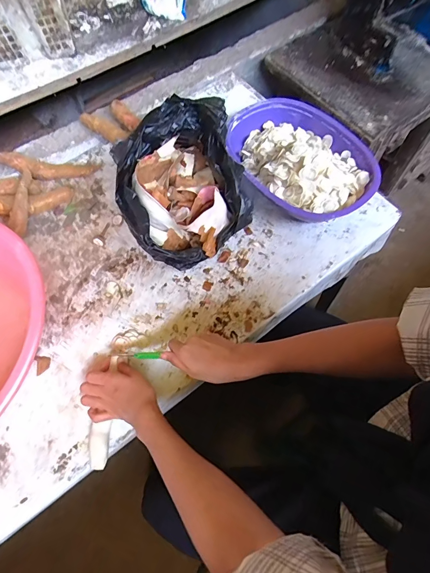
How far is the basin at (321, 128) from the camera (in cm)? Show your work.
Opposite edges: (244, 109), (358, 209)
Real span ≈ 28.8 cm
Span in the image = √((358 − 244)² + (209 − 109)²) = 152 px
Focal length ≈ 330 px
Depth = focal length × real span ÷ span in the image = 330 × 28.8 ÷ 152 = 62.5 cm
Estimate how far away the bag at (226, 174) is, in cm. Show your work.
Opposite edges: (157, 106), (202, 261)
Real span ≈ 29.0 cm
Span in the image = √((202 − 157)² + (261 − 106)²) = 161 px
Depth = focal length × real span ÷ span in the image = 330 × 29.0 ÷ 161 = 59.4 cm
